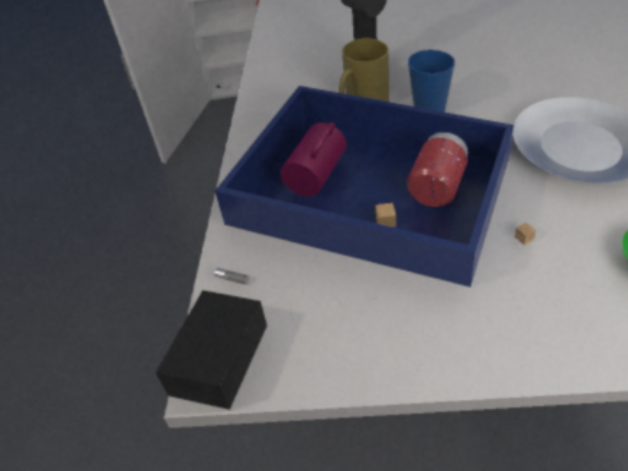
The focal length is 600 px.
Looking at this photo, what's the depth of the mug located at column 365, row 74 (mm)? Return JSON. -> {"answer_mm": 1087}
Tell me the distance between the camera and the jar located at column 437, row 169. [mm] Return JSON. -> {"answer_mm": 903}
what depth is the cup located at column 430, row 84 at
[mm] Return JSON. -> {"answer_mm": 1051}
Pick the nearer of the spot at column 379, row 168 and the box located at column 213, row 350. Return JSON. -> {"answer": "box located at column 213, row 350"}
What is the distance between the spot at column 300, row 351 and the box located at column 213, row 350, measured point to point (mm)? Return JSON. -> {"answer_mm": 116}
The spot at column 300, row 351 or the spot at column 397, row 140, which one's closer? Return JSON. -> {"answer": "spot at column 300, row 351"}
What's the distance to the spot at column 395, row 77 from the camera position (mm)? Return JSON. -> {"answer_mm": 1231}
The spot at column 345, row 119 closer than the spot at column 239, row 348? Return JSON. -> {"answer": false}
